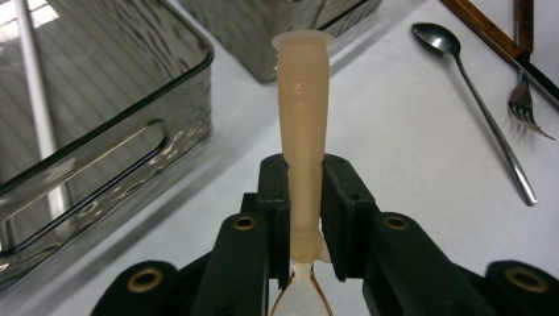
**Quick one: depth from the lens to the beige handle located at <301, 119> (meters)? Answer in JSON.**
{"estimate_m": 0.080}

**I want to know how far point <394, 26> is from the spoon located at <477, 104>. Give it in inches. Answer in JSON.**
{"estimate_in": 3.9}

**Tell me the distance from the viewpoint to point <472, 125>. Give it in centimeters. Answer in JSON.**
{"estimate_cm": 23.6}

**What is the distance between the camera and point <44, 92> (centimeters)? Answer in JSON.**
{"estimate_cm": 17.7}

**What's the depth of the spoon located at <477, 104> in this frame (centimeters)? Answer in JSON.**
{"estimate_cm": 24.5}

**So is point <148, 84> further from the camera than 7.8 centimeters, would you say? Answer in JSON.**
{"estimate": true}

